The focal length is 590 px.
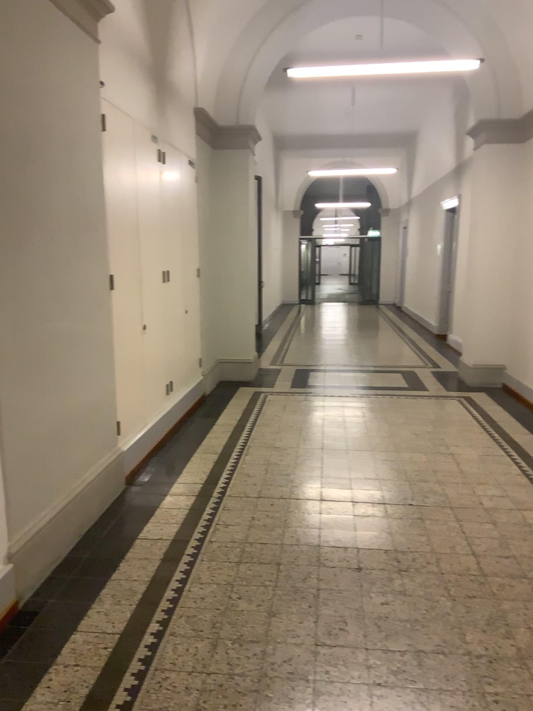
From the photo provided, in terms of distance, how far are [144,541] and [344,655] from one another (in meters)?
1.32

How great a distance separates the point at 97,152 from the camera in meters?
3.42

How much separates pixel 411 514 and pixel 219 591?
1.35 metres

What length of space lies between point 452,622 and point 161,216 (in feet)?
11.8

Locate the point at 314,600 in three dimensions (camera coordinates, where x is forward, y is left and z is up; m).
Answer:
(2.65, -0.22, -1.13)

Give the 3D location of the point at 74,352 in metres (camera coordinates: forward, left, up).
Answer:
(3.19, 1.03, -0.03)

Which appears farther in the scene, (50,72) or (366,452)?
(366,452)

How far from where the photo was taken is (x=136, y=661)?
2262 mm

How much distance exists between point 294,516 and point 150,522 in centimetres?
85

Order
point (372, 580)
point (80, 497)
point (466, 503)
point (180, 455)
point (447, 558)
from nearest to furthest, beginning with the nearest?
1. point (372, 580)
2. point (447, 558)
3. point (80, 497)
4. point (466, 503)
5. point (180, 455)

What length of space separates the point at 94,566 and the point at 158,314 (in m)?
2.32

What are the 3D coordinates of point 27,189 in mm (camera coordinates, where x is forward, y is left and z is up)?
(2631, 1063, 710)

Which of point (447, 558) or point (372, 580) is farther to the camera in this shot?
point (447, 558)

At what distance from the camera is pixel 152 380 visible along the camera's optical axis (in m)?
4.69

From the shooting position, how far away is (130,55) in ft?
13.3

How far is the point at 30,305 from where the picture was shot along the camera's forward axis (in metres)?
2.69

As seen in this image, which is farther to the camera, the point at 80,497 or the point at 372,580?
the point at 80,497

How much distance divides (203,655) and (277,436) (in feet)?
9.04

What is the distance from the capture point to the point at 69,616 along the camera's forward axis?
2.52 meters

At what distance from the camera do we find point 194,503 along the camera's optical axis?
3688 mm

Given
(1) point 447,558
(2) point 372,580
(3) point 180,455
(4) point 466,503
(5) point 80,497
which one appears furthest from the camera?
(3) point 180,455

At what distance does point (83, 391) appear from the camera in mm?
3311

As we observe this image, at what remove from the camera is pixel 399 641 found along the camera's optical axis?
92.8 inches
